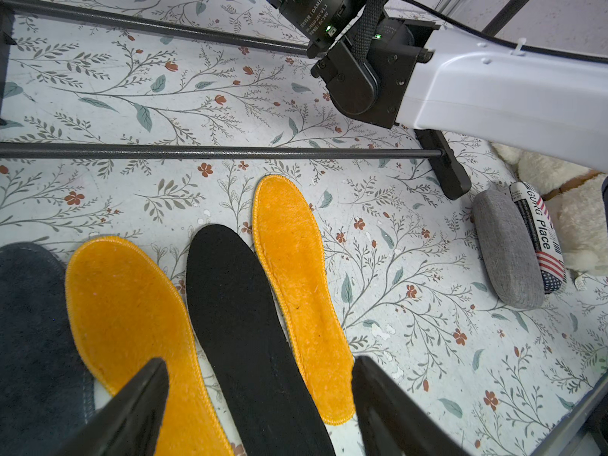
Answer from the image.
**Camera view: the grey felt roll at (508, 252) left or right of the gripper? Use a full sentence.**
To reach the grey felt roll at (508, 252), the hand has to go right.

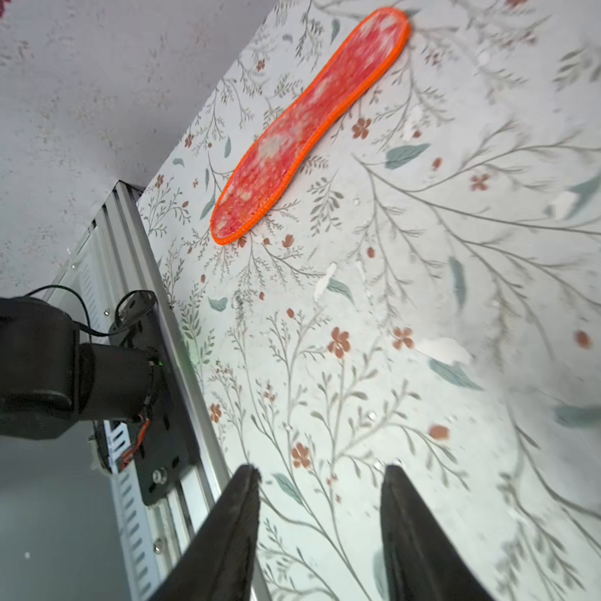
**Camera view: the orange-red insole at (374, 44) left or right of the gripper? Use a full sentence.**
To reach the orange-red insole at (374, 44), the hand has to go right.

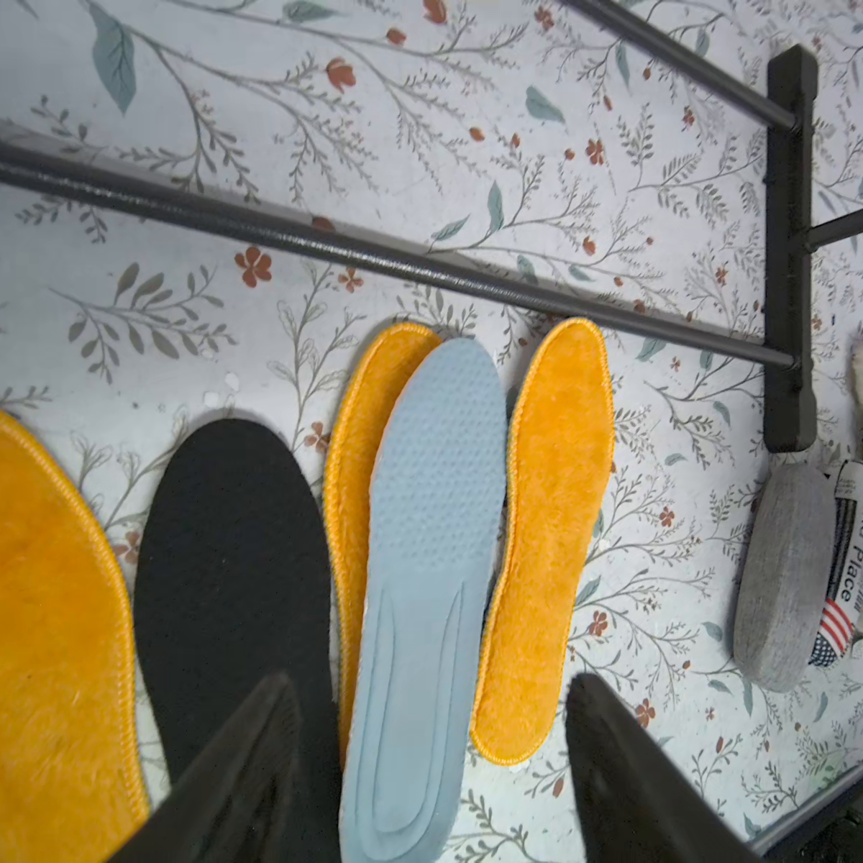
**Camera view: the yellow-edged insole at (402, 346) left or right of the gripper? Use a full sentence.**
To reach the yellow-edged insole at (402, 346), the hand has to go left.

